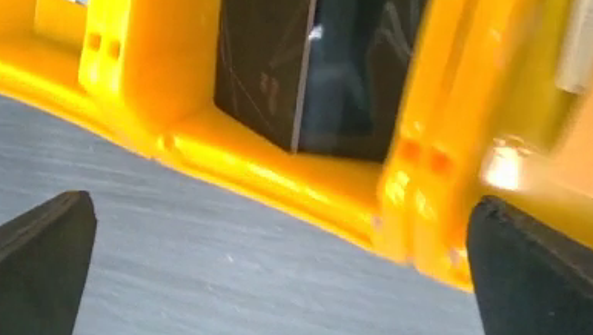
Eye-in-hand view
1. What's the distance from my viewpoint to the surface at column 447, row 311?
About 285 mm from the camera.
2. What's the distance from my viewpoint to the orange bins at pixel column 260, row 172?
About 257 mm from the camera.
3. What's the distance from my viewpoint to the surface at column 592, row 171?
About 229 mm from the camera.
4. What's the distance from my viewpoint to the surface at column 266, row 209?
About 312 mm from the camera.
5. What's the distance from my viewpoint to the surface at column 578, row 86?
About 230 mm from the camera.
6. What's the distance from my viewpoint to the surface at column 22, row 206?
About 380 mm from the camera.
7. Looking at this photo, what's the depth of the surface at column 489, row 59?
The depth is 182 mm.
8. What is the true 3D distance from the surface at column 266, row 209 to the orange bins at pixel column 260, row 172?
The distance is about 58 mm.
